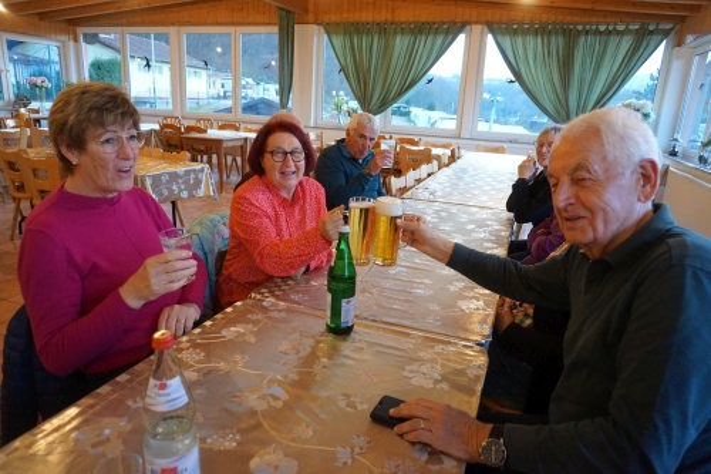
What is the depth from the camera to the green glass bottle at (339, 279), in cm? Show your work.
Edges: (343, 225), (341, 334)
True size across the line of sight ≈ 28.9 cm
Size in the image = sqrt((343 - 341)^2 + (334 - 225)^2) = 109 px
Focal length ≈ 470 px
Depth = focal length * true size / size in the image = 470 * 28.9 / 109 = 124.6 cm
